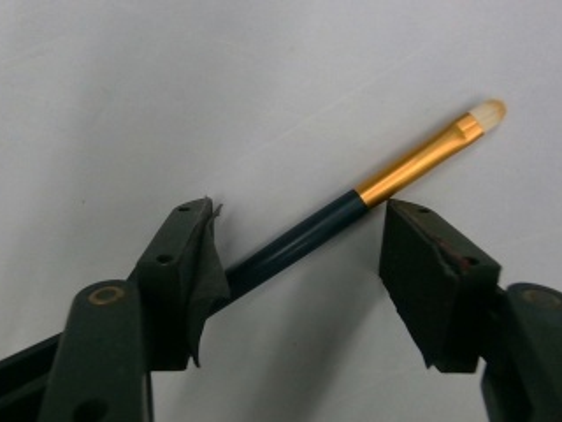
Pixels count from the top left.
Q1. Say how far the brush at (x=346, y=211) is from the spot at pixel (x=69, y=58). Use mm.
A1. 86 millimeters

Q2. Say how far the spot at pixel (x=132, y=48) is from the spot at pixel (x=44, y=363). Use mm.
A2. 79 millimeters

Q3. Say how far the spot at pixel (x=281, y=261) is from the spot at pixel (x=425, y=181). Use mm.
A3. 45 millimeters

